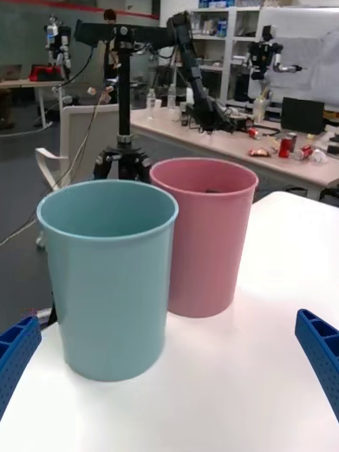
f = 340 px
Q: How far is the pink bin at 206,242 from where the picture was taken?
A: 0.485 m
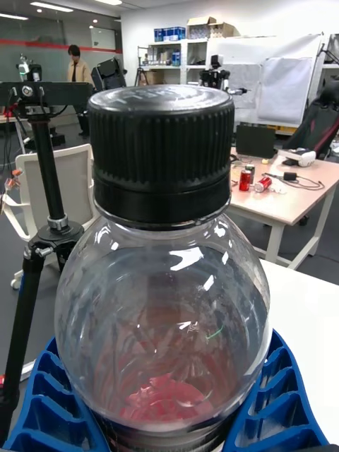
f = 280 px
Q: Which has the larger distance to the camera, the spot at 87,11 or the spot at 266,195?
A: The spot at 87,11
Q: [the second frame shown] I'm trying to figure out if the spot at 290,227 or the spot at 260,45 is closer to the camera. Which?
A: The spot at 290,227
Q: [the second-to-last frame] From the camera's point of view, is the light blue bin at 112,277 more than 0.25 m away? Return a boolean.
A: True
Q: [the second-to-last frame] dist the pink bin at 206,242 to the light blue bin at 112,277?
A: 0.172 m
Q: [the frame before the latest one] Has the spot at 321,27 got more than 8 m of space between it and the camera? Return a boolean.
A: False
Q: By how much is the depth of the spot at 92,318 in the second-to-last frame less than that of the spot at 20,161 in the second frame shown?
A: 1.010 m
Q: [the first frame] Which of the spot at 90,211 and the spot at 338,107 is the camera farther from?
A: The spot at 338,107
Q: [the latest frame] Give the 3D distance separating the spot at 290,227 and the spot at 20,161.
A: 2.277 m
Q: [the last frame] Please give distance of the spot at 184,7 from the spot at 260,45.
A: 2.236 m
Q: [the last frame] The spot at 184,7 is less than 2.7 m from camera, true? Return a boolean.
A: False
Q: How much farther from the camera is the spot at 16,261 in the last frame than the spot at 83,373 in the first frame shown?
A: 1.712 m
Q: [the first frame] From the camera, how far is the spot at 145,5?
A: 7.148 m
